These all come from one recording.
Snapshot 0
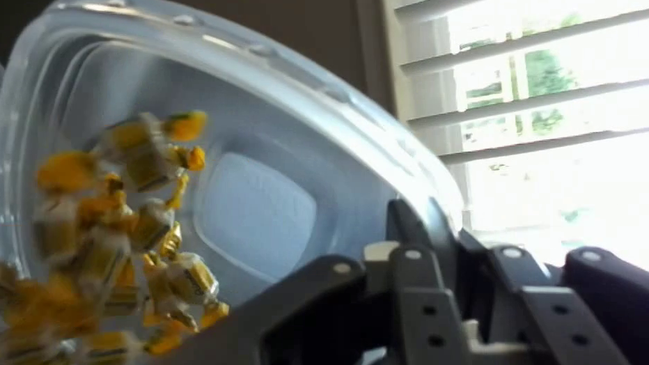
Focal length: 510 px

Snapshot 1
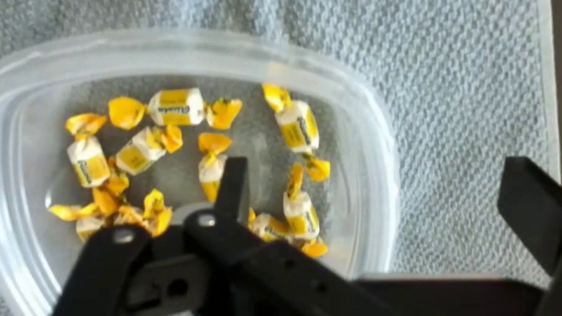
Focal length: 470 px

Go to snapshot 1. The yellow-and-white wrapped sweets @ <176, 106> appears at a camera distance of 8.4 in.
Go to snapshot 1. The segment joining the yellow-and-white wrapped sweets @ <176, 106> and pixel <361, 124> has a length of 3.5 in.
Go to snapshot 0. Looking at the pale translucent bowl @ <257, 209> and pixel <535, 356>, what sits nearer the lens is pixel <535, 356>.
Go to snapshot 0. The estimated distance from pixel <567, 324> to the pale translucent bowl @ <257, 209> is 5.6 in.
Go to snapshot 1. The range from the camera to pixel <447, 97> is 8.7 in.
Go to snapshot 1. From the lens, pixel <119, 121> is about 8.6 in away.
